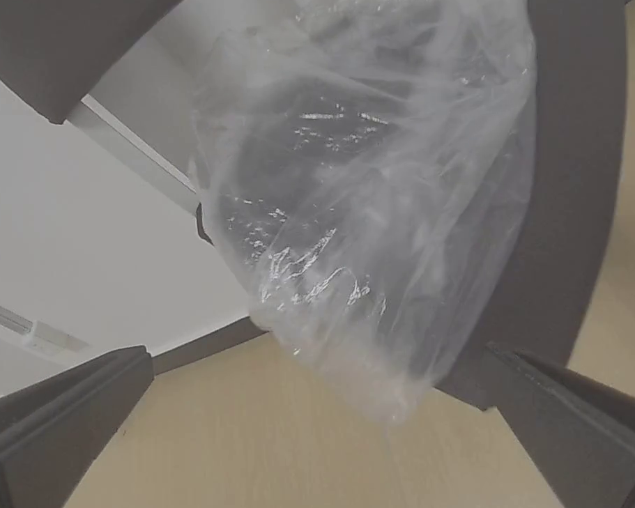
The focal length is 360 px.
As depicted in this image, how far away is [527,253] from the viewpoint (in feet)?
0.572

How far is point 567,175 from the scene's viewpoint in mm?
177

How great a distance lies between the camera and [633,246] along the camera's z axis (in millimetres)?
475

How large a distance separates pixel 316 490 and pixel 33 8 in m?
0.792

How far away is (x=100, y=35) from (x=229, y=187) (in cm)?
24.2

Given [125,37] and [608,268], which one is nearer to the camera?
[125,37]

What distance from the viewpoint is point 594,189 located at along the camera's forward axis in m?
0.167

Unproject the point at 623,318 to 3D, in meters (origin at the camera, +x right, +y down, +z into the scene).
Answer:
(0.456, 0.121, 0.452)

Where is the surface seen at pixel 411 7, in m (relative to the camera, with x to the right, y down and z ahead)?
(0.084, -0.208, 0.256)

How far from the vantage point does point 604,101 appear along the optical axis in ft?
0.587

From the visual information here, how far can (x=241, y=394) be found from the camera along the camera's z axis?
0.795 m

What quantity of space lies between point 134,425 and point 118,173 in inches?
31.82

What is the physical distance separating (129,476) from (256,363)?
0.505m

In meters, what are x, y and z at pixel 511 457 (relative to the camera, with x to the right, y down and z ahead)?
(0.279, 0.311, 0.474)

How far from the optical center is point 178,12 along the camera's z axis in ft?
1.665

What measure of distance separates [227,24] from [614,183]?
0.630 metres

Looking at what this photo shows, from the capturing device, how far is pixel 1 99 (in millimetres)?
324

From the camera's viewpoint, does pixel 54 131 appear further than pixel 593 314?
No

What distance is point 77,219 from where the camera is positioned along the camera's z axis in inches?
19.69

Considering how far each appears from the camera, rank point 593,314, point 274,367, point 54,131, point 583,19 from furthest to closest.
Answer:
point 274,367 > point 593,314 > point 54,131 > point 583,19

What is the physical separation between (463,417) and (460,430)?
21mm

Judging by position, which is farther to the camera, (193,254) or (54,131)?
(193,254)

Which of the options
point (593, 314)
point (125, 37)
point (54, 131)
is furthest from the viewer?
point (593, 314)
